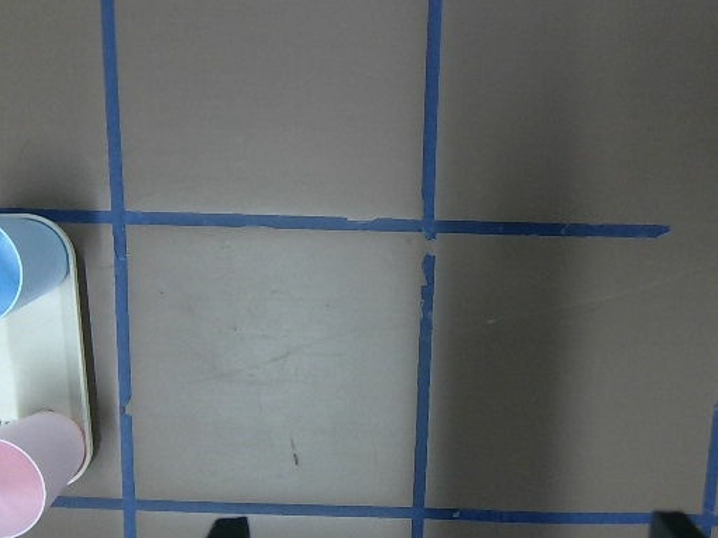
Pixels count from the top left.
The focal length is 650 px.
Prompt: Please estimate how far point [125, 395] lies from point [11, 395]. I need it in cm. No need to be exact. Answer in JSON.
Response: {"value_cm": 9}

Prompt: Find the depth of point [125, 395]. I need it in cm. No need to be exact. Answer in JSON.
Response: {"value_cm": 53}

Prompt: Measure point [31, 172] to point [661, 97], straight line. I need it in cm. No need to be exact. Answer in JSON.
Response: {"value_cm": 48}

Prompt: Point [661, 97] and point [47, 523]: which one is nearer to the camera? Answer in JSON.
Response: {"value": "point [661, 97]"}

